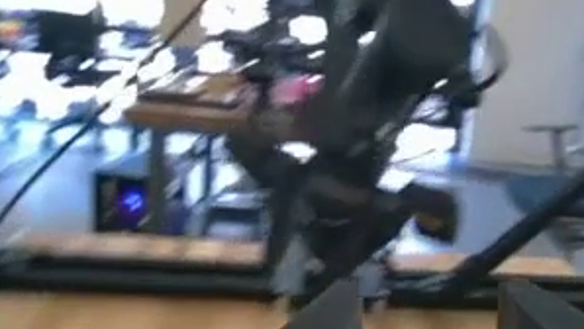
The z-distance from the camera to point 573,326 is 8.0 centimeters.
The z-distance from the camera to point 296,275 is 69.8 centimeters.
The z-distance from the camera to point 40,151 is 449.9 centimeters.
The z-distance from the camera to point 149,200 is 205.2 centimeters.
